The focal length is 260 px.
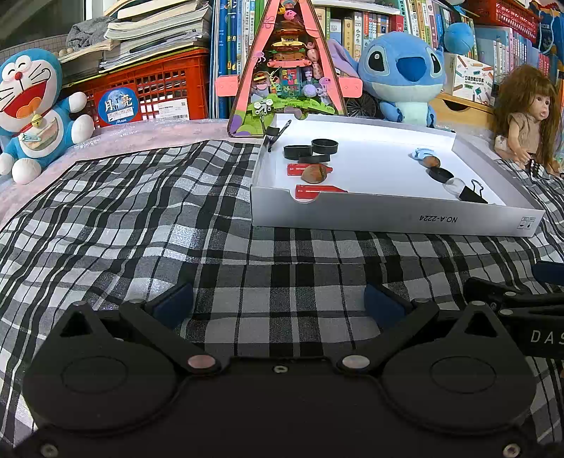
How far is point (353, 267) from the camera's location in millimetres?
168

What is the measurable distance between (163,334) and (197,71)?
17.60 inches

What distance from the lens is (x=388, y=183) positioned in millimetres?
258

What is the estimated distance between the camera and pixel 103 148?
1.162 feet

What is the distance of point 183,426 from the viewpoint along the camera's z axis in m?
0.04

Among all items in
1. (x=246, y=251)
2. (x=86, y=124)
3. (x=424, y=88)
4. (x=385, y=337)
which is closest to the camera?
(x=385, y=337)

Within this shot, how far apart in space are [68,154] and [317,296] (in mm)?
494

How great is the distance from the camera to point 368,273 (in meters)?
0.16

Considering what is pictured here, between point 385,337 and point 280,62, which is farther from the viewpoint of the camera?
point 280,62

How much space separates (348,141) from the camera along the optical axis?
344 mm

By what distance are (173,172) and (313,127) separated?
206mm

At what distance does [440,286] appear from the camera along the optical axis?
0.492 ft

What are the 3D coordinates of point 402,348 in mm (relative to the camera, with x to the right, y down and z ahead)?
(35, 36, 63)

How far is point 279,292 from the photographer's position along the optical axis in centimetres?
15.2

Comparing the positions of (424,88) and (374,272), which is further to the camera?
(424,88)

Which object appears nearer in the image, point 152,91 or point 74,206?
point 74,206

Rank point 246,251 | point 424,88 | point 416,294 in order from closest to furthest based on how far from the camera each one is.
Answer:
point 416,294
point 246,251
point 424,88

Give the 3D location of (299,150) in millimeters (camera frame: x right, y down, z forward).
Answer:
(21, -79, 288)

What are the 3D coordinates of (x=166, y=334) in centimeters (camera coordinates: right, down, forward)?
(-3.4, 3.4, 6.9)

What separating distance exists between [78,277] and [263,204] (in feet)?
0.49

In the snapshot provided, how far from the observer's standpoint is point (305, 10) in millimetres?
265

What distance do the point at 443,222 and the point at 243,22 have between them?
1.439ft

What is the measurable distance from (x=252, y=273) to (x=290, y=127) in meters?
0.26
